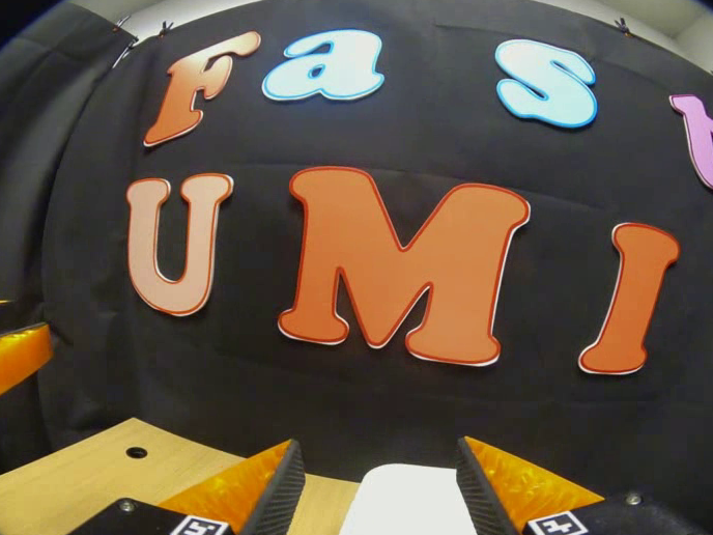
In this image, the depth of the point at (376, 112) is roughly 45 centimeters.
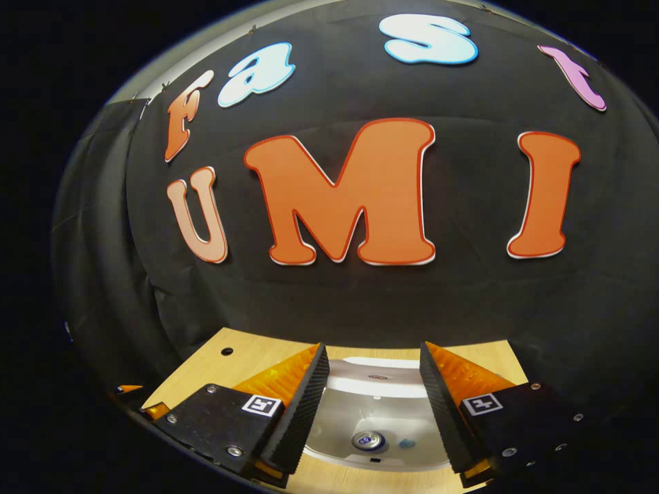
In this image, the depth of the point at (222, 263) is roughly 57 centimeters.
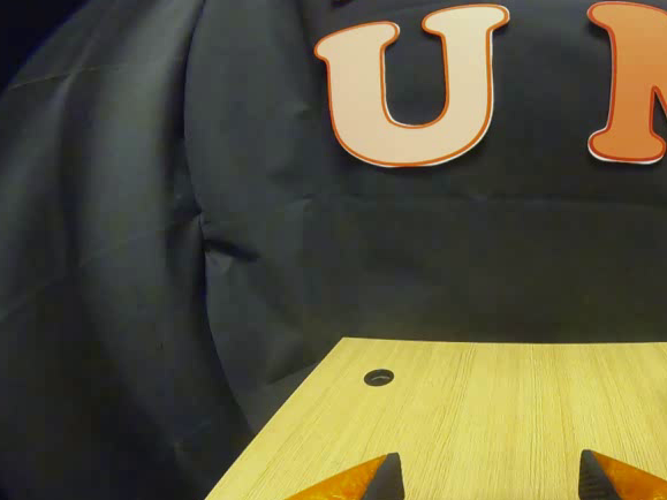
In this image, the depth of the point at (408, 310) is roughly 63 centimeters.
